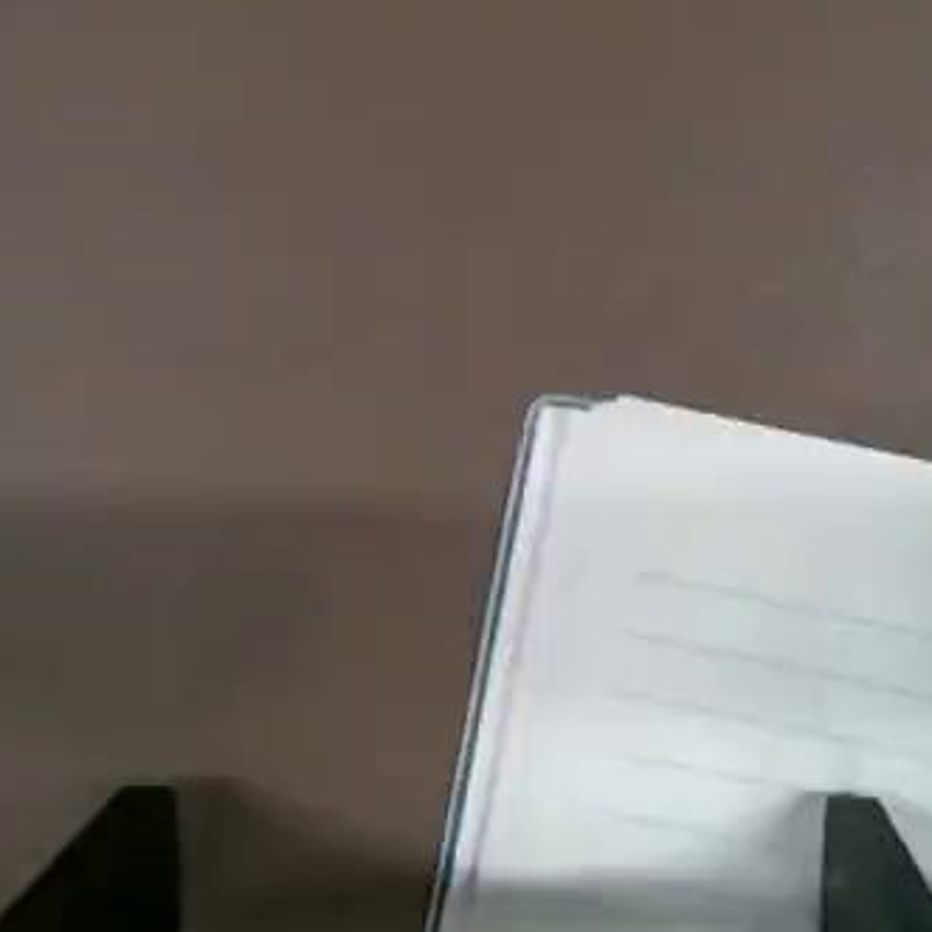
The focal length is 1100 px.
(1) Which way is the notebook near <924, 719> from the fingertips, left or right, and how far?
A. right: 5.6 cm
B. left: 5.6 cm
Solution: A
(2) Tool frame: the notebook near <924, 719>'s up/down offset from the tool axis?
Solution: Up: 1.8 cm.
